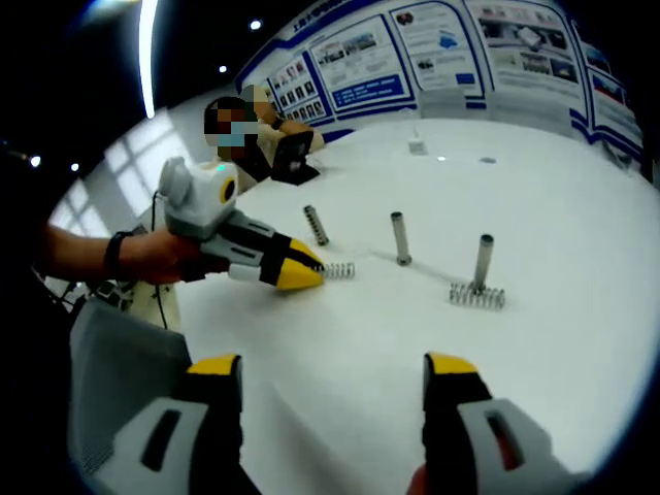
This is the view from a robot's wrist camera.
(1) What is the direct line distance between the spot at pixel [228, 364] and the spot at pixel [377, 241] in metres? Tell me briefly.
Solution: roughly 0.214m
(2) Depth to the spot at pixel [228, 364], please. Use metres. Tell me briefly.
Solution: The depth is 0.086m.
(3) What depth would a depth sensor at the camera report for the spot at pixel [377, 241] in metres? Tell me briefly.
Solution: I'd estimate 0.260m.
